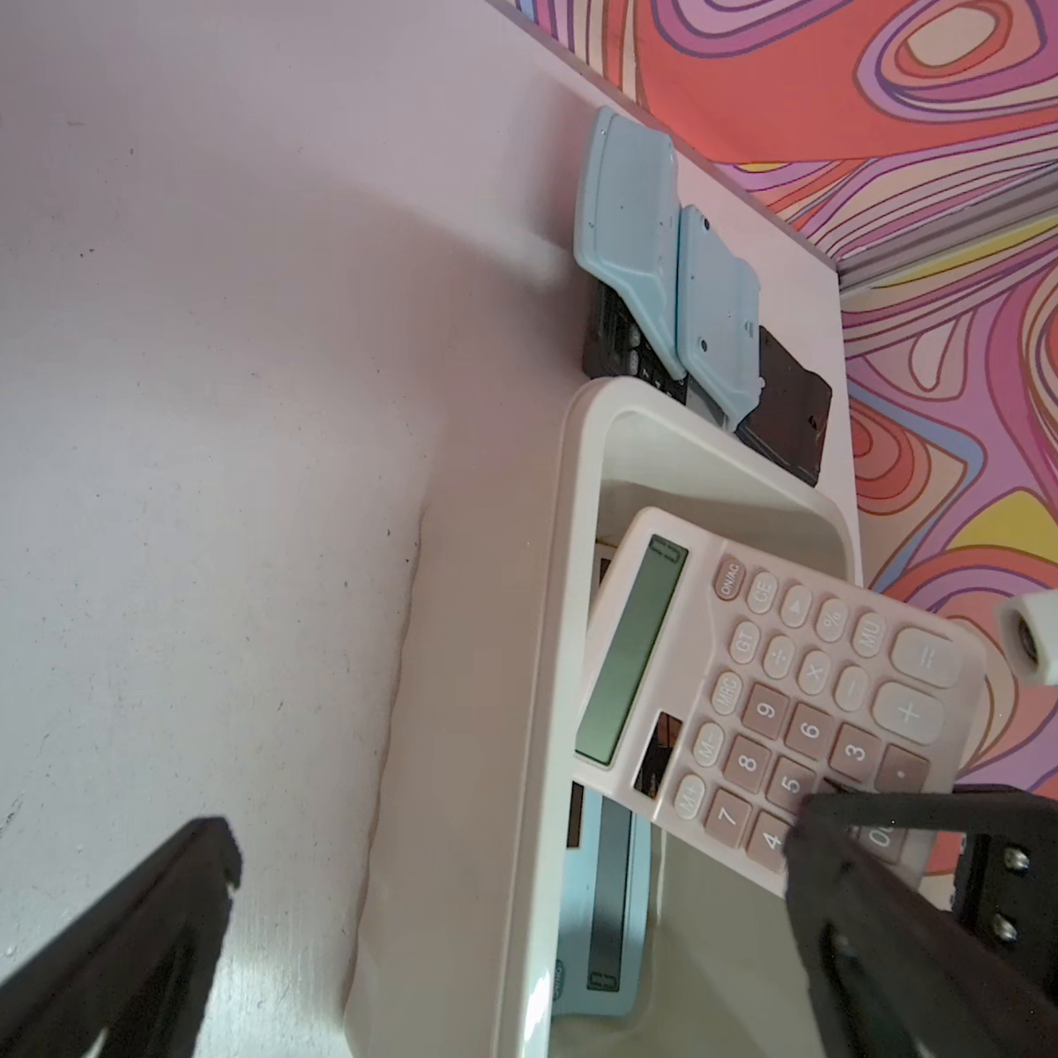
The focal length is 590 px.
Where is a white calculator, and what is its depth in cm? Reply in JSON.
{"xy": [769, 685], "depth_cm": 25.1}
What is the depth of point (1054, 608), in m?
0.220
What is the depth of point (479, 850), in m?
0.197
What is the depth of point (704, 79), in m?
0.508
